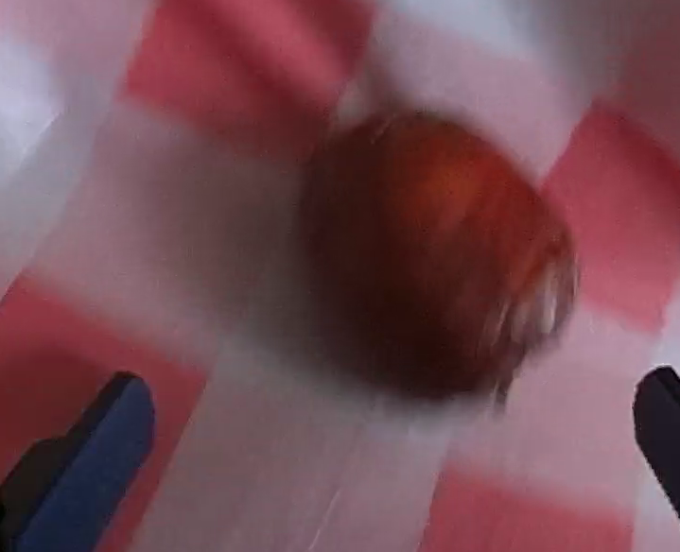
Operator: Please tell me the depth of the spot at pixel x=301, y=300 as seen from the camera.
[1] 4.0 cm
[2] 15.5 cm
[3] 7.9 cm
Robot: [2]
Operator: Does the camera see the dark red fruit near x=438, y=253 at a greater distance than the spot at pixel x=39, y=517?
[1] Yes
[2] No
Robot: [1]
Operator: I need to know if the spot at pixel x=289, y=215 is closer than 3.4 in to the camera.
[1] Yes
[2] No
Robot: [2]
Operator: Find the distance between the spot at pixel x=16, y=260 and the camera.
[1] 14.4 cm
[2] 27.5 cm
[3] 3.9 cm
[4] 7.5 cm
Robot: [1]
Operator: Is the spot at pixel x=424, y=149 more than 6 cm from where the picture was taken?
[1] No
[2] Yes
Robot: [2]
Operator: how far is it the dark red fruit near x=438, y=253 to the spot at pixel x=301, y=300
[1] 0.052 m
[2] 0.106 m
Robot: [1]
